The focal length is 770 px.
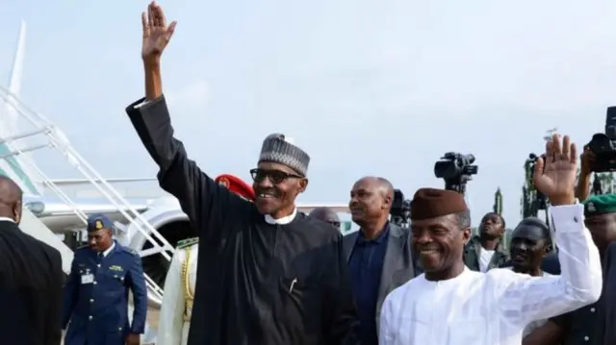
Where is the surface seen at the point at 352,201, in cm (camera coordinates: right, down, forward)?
(27, 17, 459)

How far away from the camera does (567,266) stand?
246cm

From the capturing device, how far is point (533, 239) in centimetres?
471

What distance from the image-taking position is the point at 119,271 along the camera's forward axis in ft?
23.0

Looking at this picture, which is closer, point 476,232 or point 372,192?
point 372,192

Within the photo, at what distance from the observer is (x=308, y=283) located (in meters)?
3.25

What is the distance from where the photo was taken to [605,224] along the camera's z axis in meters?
3.66

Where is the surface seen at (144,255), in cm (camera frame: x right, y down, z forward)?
(-214, 108, 1015)

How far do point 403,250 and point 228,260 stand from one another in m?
1.39

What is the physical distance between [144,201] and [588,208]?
15.4m

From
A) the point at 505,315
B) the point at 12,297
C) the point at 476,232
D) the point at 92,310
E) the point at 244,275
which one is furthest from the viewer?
the point at 476,232

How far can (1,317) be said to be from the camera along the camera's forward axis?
3.91 meters

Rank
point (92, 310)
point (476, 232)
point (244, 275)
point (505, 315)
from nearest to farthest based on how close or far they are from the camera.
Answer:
point (505, 315)
point (244, 275)
point (92, 310)
point (476, 232)

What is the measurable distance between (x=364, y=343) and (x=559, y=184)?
5.72 feet

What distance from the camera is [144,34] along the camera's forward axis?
2998 mm

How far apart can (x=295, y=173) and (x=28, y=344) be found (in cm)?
181

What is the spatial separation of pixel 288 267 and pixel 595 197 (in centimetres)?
156

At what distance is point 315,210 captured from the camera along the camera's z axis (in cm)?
785

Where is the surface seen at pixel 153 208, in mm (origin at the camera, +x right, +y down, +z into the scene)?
(-2569, 592, 12875)

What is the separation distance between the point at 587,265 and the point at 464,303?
47cm

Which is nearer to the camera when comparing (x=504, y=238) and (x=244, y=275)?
(x=244, y=275)

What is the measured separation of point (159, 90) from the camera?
3.01 meters

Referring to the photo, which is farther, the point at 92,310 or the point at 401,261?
the point at 92,310
